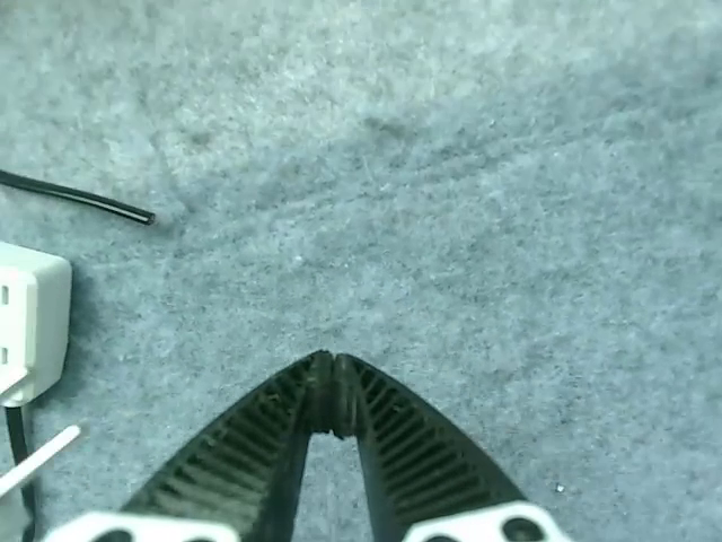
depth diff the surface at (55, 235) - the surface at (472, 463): 8.8 centimetres
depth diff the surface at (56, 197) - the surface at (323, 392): 5.8 centimetres
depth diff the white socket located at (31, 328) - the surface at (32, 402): -3.0 centimetres
